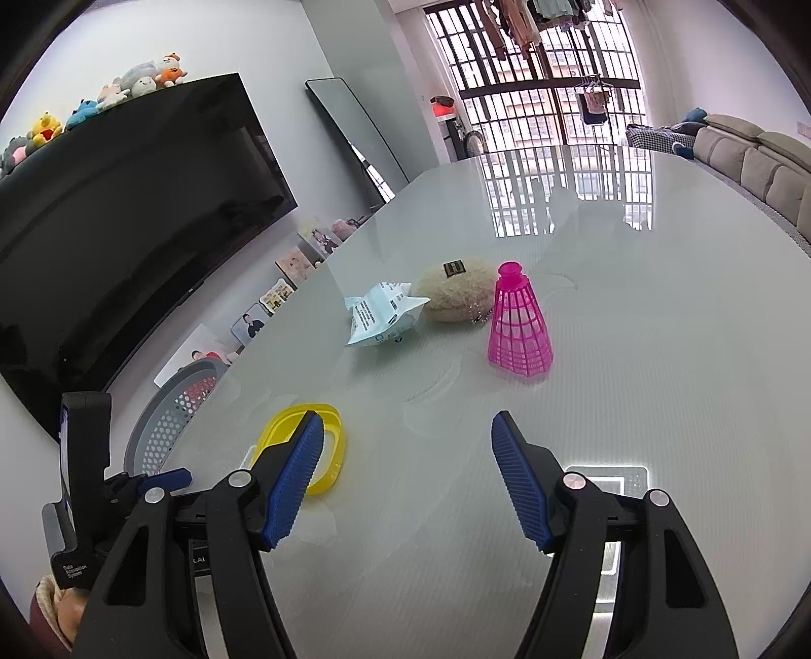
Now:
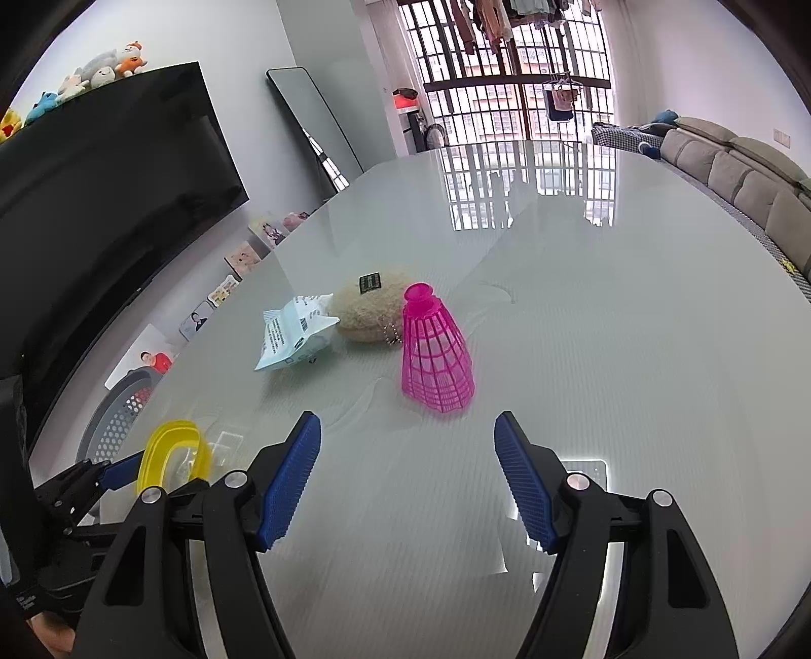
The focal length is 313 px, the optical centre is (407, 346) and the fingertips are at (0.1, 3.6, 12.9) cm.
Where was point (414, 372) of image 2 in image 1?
[504, 340]
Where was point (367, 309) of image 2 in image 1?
[454, 291]
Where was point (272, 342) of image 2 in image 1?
[363, 321]
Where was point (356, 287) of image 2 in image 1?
[442, 271]
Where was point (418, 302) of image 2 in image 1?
[510, 277]
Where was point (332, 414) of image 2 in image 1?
[420, 386]
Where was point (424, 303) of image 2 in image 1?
[515, 278]
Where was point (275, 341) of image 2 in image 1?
[366, 320]
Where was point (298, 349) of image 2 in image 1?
[391, 326]
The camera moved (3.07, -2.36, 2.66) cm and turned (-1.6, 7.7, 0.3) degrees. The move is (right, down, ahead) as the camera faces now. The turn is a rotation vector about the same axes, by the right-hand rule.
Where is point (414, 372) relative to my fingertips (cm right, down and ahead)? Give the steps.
In image 1: (504, 340)
Lens distortion: small
With the camera's turn undone = (504, 340) rotated by (1.6, -7.7, -0.3) degrees = (459, 331)
Disparity in x = 459 - 414 = 45 px
Pixels from centre = 459 - 407 = 52 px
Depth = (focal length * move right - pixels from centre * move ahead) / disparity = (313 * 3.07 - 52 * 2.66) / 45 = (960.91 - 138.32) / 45 = 822.59 / 45 = 18.3 cm
Right of the camera = (x - centre x) * depth / focal length = (414 - 407) * 18.3 / 313 = 0.4 cm
Down from the camera = (y - centre y) * depth / focal length = (372 - 346) * 18.3 / 313 = 1.5 cm
From the fingertips = (right, down, depth) - fingertips = (0.4, 1.5, 18.3) - (0.1, 3.6, 12.9) = (0.3, -2.1, 5.4) cm
Between the fingers? no
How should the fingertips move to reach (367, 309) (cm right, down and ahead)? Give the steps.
In image 1: (454, 291)
Lens distortion: small
With the camera's turn undone = (454, 291) rotated by (1.6, -7.7, -0.3) degrees = (411, 282)
Disparity in x = 411 - 367 = 44 px
Pixels from centre = 411 - 407 = 4 px
Depth = (focal length * move right - pixels from centre * move ahead) / disparity = (313 * 3.07 - 4 * 2.66) / 44 = (960.91 - 10.64) / 44 = 950.27 / 44 = 21.6 cm
Right of the camera = (x - centre x) * depth / focal length = (367 - 407) * 21.6 / 313 = -2.8 cm
Down from the camera = (y - centre y) * depth / focal length = (309 - 346) * 21.6 / 313 = -2.6 cm
From the fingertips = (right, down, depth) - fingertips = (-2.8, -2.6, 21.6) - (0.1, 3.6, 12.9) = (-2.9, -6.2, 8.7) cm
Between the fingers? no
